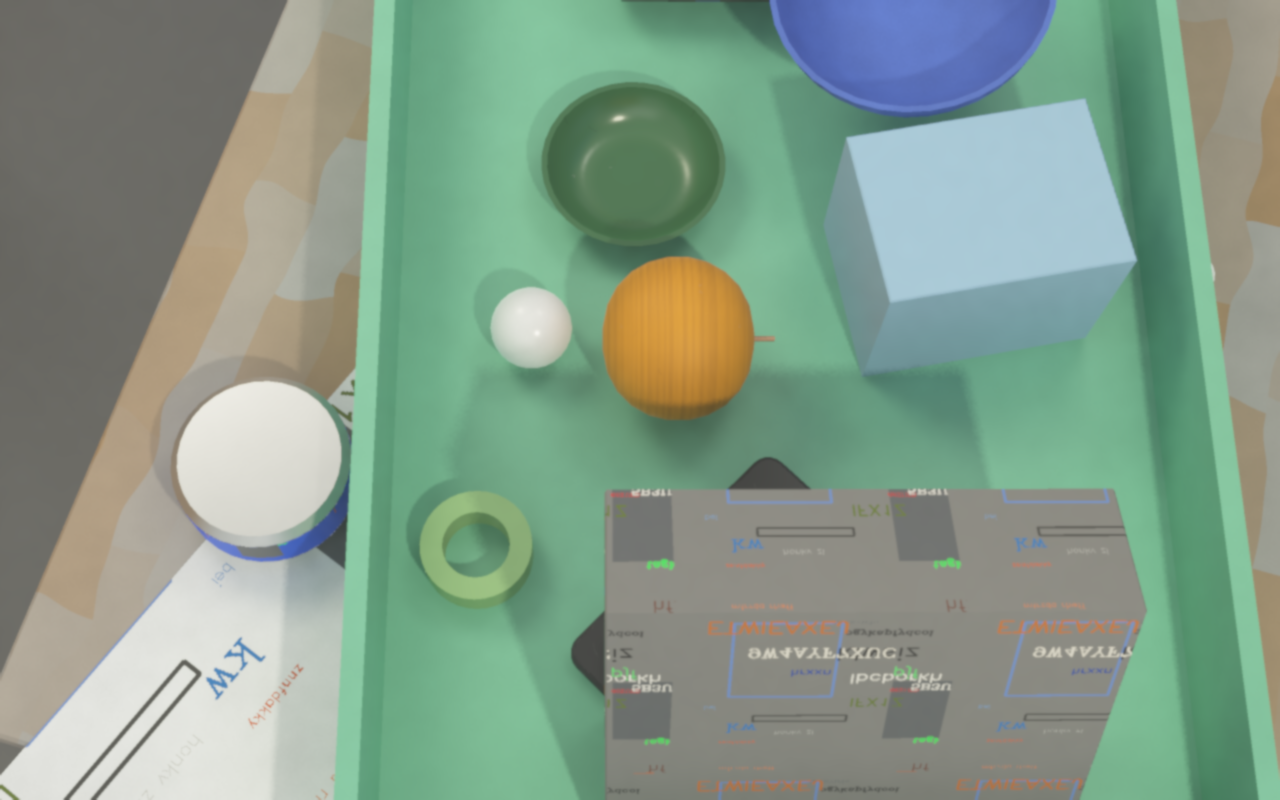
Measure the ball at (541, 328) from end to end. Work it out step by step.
Physical span ≈ 3.9 cm
Edges: (491, 328), (571, 328)
Span in pixels = 571 - 491 = 80 px
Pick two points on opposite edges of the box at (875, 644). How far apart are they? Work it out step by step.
Physical span ≈ 20.5 cm
Edges: (605, 644), (1134, 644)
Span in pixels = 1134 - 605 = 529 px
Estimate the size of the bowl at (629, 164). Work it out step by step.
Physical span ≈ 9.4 cm
Edges: (541, 164), (724, 164)
Span in pixels = 724 - 541 = 183 px
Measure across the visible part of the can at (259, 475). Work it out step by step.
Physical span ≈ 8.7 cm
Edges: (255, 560), (265, 377)
Span in pixels = √((265 - 255)² + (560 - 377)²) = 183 px
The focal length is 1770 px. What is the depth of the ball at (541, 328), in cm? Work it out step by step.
Depth = focal length · physical span / span in pixels = 1770 · 3.9 / 80 = 86.3 cm
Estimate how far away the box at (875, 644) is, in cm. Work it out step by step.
Depth = focal length · physical span / span in pixels = 1770 · 20.5 / 529 = 68.6 cm
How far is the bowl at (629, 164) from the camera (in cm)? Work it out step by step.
Depth = focal length · physical span / span in pixels = 1770 · 9.4 / 183 = 90.9 cm
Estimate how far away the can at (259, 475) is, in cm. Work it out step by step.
Depth = focal length · physical span / span in pixels = 1770 · 8.7 / 183 = 84.1 cm
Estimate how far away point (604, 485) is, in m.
0.865
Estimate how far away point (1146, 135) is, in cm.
90.0
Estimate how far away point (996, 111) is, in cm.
94.2
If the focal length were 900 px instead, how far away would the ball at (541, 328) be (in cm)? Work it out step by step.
Depth = focal length · physical span / span in pixels = 900 · 3.9 / 80 = 43.9 cm
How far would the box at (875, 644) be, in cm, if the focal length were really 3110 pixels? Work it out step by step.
Depth = focal length · physical span / span in pixels = 3110 · 20.5 / 529 = 120.5 cm
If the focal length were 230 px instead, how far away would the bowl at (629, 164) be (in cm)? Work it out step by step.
Depth = focal length · physical span / span in pixels = 230 · 9.4 / 183 = 11.8 cm
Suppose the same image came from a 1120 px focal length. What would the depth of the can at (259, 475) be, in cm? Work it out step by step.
Depth = focal length · physical span / span in pixels = 1120 · 8.7 / 183 = 53.2 cm
